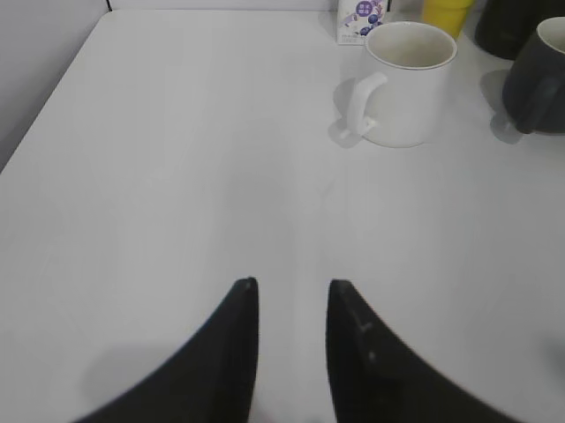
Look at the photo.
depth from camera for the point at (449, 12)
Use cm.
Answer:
The depth is 51.0 cm.
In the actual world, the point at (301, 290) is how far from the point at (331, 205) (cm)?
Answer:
Estimated: 8.6 cm.
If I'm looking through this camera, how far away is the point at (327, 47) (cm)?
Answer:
It's 54.7 cm away.
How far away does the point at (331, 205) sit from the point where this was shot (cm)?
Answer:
That's 37.0 cm.
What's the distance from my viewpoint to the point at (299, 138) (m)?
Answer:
Depth: 0.430 m.
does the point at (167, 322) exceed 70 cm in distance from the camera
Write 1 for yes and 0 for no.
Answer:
0
